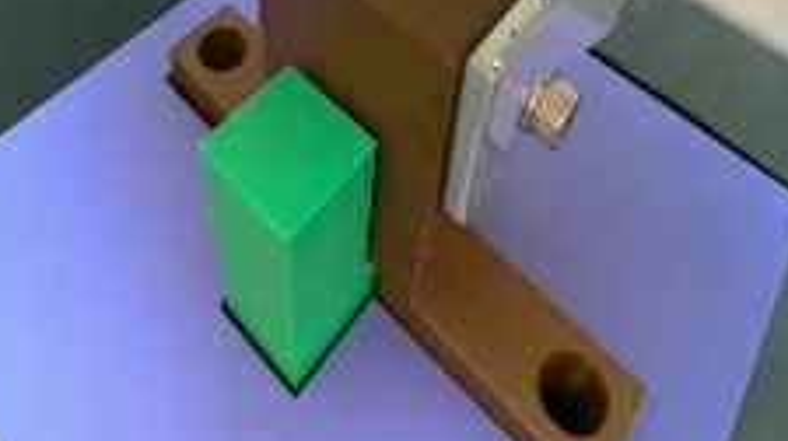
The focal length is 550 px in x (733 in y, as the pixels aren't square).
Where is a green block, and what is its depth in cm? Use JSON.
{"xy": [292, 218], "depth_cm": 11.8}
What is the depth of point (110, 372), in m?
0.16
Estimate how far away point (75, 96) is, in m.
0.21
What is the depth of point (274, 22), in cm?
14.2
